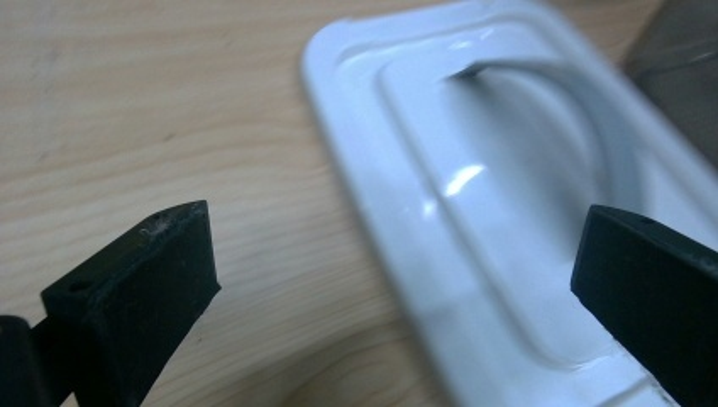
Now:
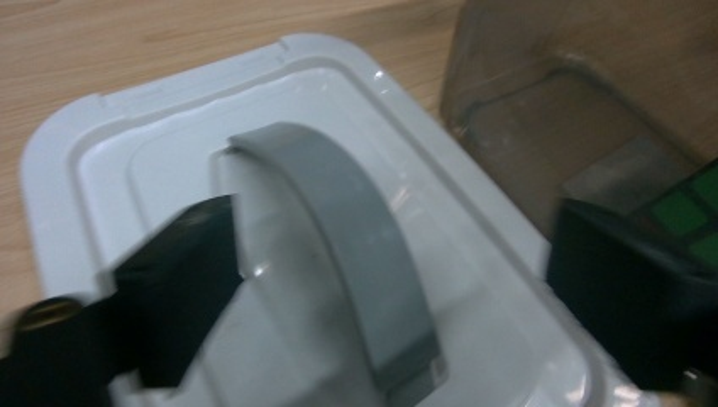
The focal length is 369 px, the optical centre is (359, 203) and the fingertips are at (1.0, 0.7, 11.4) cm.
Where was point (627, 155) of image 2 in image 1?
out of view
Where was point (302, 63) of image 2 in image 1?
[501, 18]
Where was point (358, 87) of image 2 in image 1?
[550, 43]
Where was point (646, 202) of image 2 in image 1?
out of view
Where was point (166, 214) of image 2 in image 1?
[411, 118]
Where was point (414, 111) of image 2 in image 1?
[605, 66]
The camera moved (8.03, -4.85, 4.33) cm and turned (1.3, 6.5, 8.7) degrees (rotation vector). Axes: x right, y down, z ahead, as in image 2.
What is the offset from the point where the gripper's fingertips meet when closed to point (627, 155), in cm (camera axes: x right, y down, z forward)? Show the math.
In image 1: out of view, so can't triangulate
Depth ≈ 20.0 cm
Right of the camera ≈ 14.7 cm
Down from the camera ≈ -2.7 cm
From the fingertips = (right, down, depth) − fingertips = (14.7, -2.7, 20.0) − (1.0, 0.7, 11.4) = (13.7, -3.4, 8.6) cm
Between the fingers? no
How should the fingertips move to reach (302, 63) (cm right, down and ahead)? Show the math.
In image 1: (501, 18)
Lens distortion: small
With the camera's turn undone = (501, 18) rotated by (-1.3, -6.5, -8.7) degrees = (426, 19)
Parallax in x = 426 − 302 = 124 px
Pixels from centre = 426 − 359 = 67 px
Depth = (focal length × move right − pixels from centre × move ahead) ÷ parallax = (369 × 8.03 − 67 × 4.33) ÷ 124 = (2963.07 − 290.11) ÷ 124 = 2672.96 ÷ 124 = 21.6 cm
Right of the camera = (x − centre x) × depth ÷ focal length = (302 − 359) × 21.6 ÷ 369 = -3.3 cm
Down from the camera = (y − centre y) × depth ÷ focal length = (63 − 203) × 21.6 ÷ 369 = -8.2 cm
From the fingertips = (right, down, depth) − fingertips = (-3.3, -8.2, 21.6) − (1.0, 0.7, 11.4) = (-4.3, -8.9, 10.2) cm
Between the fingers? no
